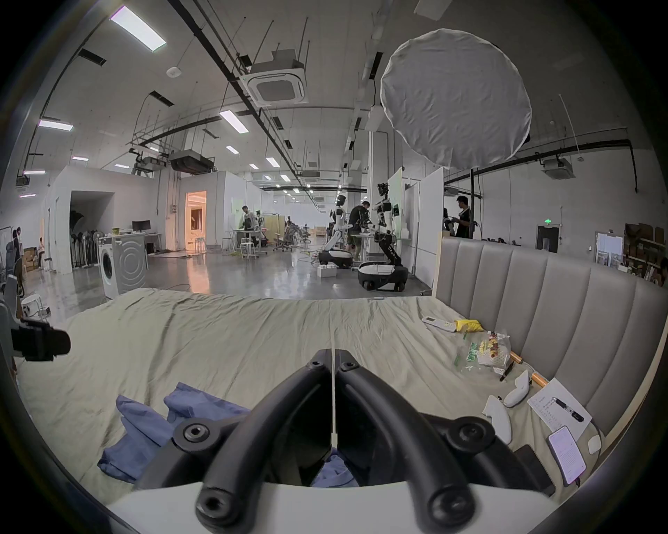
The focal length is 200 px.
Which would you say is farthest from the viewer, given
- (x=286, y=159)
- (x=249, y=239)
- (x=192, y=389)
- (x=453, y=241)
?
(x=286, y=159)

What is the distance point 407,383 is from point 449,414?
0.450 ft

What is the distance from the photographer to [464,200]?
10.786 ft

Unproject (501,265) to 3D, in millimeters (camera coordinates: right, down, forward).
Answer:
(606, -7, 549)

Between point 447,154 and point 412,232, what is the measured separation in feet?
8.91

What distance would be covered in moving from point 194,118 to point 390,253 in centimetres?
637.0

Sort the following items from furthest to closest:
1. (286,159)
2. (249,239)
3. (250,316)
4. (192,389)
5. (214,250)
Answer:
(286,159)
(214,250)
(249,239)
(250,316)
(192,389)

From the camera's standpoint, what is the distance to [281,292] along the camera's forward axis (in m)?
2.67

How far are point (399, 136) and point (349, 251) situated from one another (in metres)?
4.37

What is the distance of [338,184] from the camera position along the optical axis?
7257 mm

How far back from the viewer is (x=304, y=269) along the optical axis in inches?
160.14

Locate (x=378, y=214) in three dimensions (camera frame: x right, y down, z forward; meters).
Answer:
(0.620, -0.750, 2.693)

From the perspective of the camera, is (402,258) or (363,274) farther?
(402,258)

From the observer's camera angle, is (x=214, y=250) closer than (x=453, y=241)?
No

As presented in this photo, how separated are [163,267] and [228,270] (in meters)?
2.03

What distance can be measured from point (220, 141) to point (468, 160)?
26.547ft

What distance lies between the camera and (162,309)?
26.91 inches

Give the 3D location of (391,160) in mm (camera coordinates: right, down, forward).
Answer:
(1790, -3357, 5469)

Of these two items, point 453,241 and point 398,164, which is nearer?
point 453,241

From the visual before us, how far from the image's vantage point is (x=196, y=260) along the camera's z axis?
4650 mm

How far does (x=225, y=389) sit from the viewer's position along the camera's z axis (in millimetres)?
358

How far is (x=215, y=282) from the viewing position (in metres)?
2.98

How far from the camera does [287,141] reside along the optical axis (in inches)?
255.62
